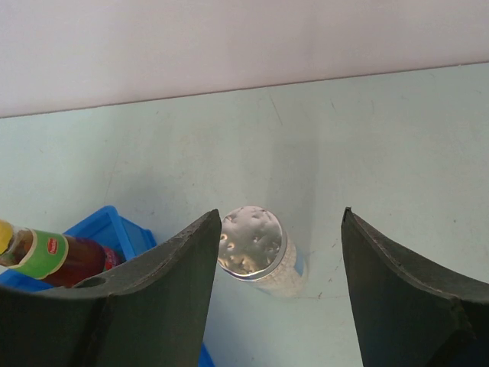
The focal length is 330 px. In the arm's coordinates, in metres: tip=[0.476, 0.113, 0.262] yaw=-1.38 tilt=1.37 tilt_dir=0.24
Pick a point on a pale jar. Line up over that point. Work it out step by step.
Pale jar: pixel (250, 241)
Spot straight below the gripper: (326, 297)
Offset right in the picture ≈ -0.045 m
Offset up in the picture ≈ 0.022 m
Picture right, in the arm's axes = (cos(yaw), sin(yaw)) = (cos(-1.38), sin(-1.38)) = (0.190, -0.982)
Picture up, in the arm's axes = (-sin(yaw), cos(yaw)) = (0.982, 0.190)
Move = offset right × picture right + offset up × picture up = -0.045 × (0.190, -0.982) + 0.022 × (0.982, 0.190) = (0.013, 0.048) m
New position = tip + move = (0.476, 0.113) + (0.013, 0.048) = (0.489, 0.161) m
Length of the move = √(0.013² + 0.048²) = 0.050 m
Lined up before moving (within 0.02 m)? 0.050 ≥ 0.02, so no
